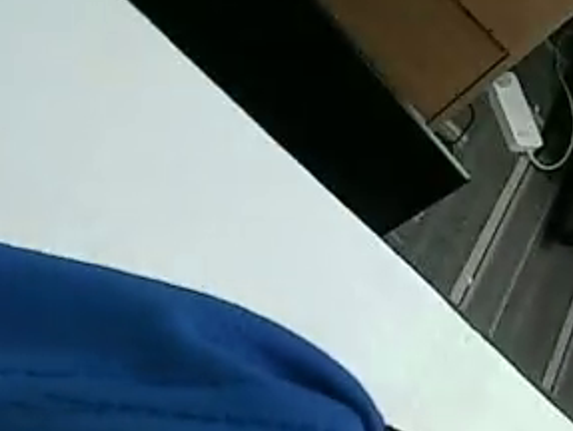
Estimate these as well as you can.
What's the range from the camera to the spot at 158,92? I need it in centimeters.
46.3
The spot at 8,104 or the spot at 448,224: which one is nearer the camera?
spot at 8,104
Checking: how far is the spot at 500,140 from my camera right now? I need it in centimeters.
189.4
